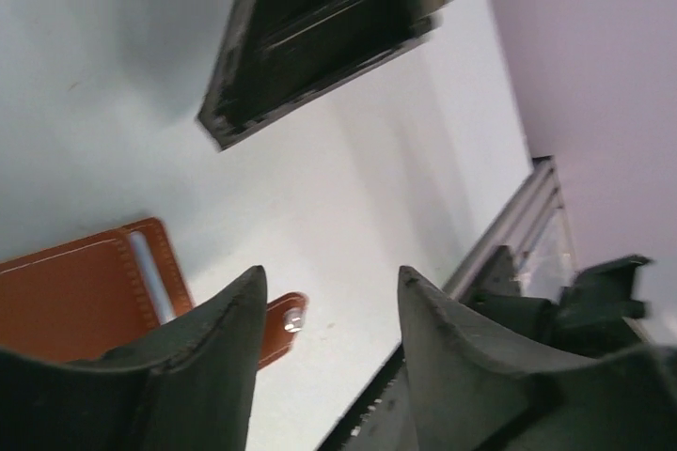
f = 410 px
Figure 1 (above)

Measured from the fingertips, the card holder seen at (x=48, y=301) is 0.11 m away.
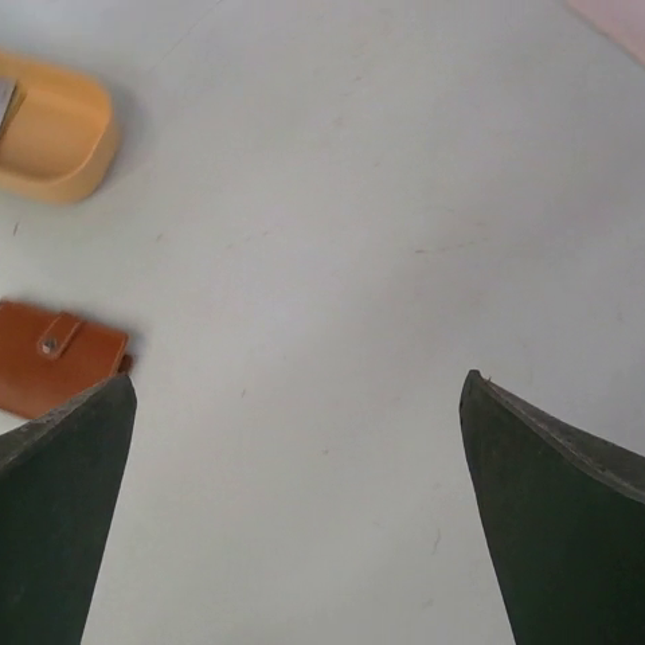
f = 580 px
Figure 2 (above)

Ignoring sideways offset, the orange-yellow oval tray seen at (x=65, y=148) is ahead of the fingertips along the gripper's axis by 0.34 m.
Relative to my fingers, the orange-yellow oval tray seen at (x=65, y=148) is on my left.
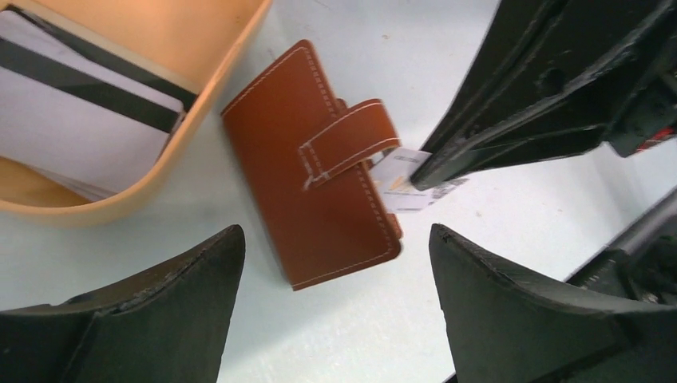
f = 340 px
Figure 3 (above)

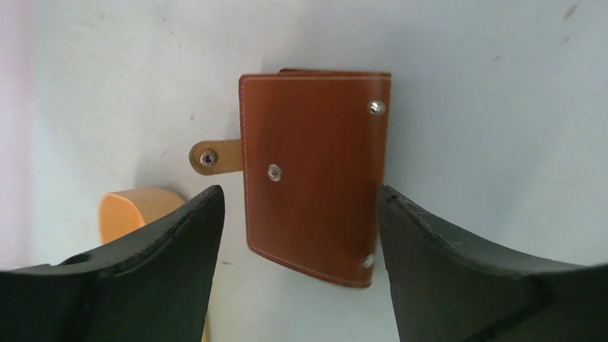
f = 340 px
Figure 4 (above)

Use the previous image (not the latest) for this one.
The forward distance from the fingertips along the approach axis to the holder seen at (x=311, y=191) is 0.02 m.
